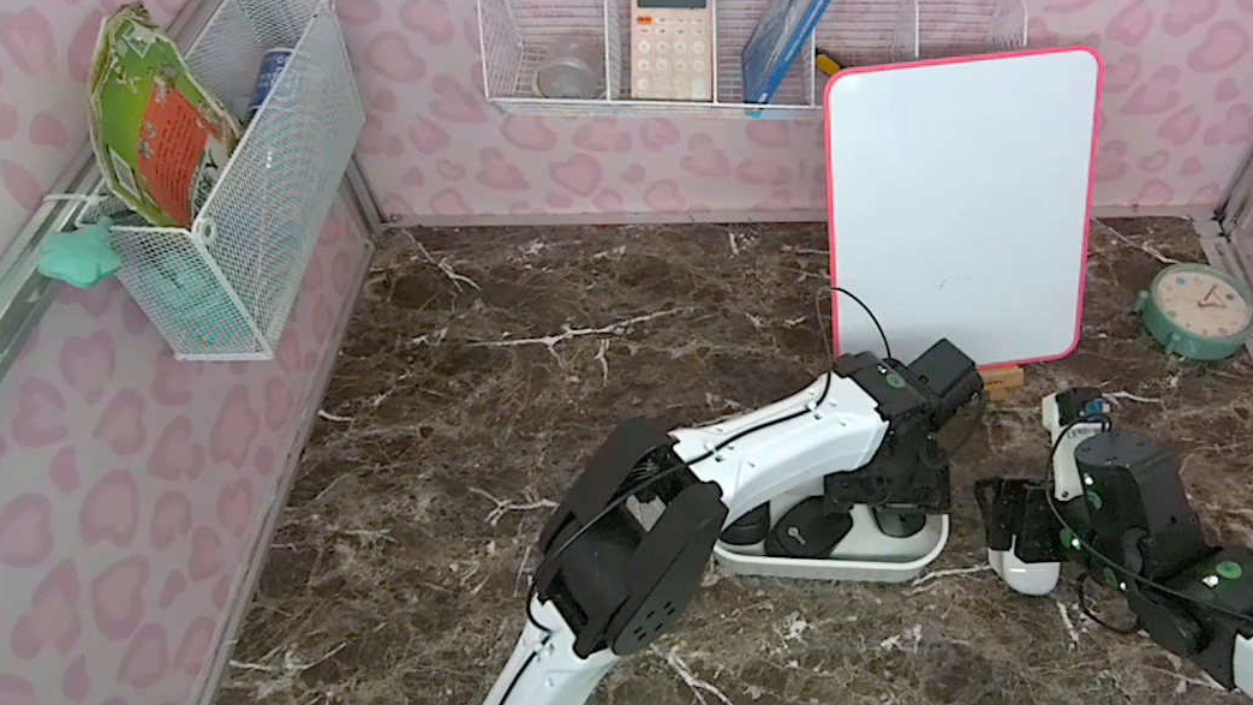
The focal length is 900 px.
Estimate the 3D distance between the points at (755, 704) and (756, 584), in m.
0.115
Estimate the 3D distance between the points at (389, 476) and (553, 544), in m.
0.492
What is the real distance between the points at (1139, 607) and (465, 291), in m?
0.865
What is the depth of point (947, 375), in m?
0.770
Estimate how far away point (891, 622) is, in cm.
88.0
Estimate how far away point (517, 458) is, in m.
1.004
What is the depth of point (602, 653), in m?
0.572
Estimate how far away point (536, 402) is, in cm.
104.9
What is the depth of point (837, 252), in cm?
93.3
